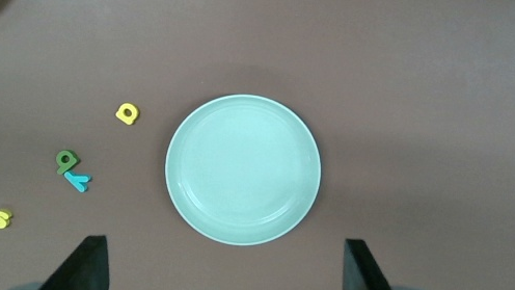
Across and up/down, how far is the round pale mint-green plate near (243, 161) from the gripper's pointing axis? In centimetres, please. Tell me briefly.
You'd move 0.2 cm to the left and 6.3 cm down.

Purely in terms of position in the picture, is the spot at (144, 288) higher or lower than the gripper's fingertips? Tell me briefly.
The spot at (144, 288) is lower in the picture.

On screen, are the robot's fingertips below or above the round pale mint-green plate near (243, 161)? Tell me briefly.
In the camera image, the robot's fingertips are below the round pale mint-green plate near (243, 161).

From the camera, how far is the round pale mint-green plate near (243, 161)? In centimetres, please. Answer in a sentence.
The round pale mint-green plate sits 53.6 cm from the camera.

